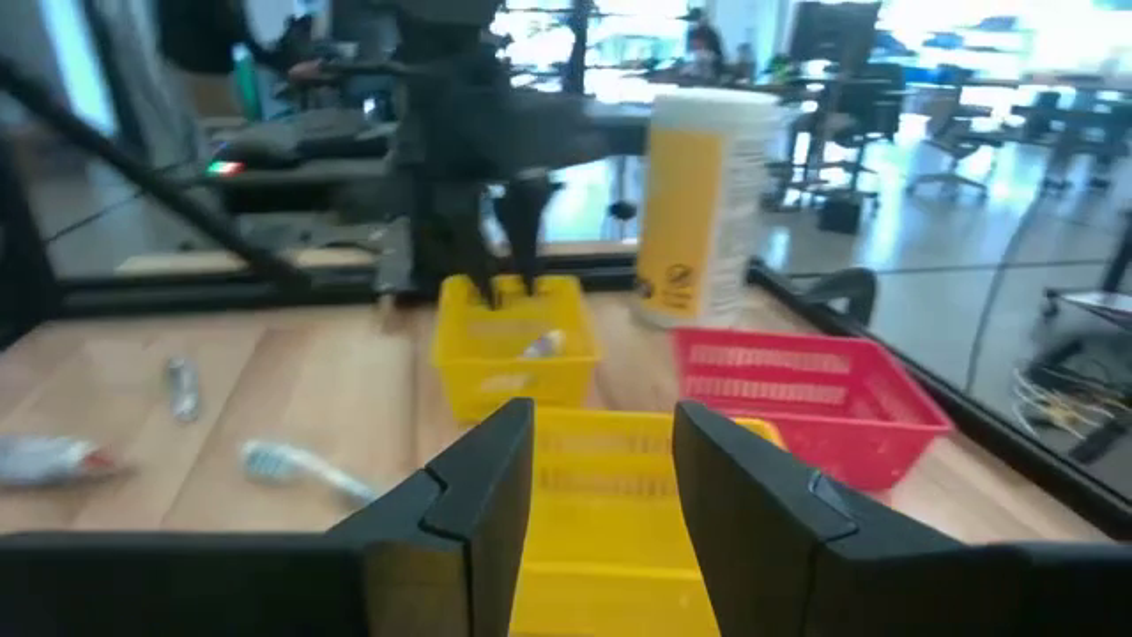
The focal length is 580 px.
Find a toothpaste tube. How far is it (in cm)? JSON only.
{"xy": [41, 459], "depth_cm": 32.5}
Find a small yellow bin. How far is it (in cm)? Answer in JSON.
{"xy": [611, 583], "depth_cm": 21.5}
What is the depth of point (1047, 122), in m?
4.046
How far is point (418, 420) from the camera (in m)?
0.408
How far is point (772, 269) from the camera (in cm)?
66.1
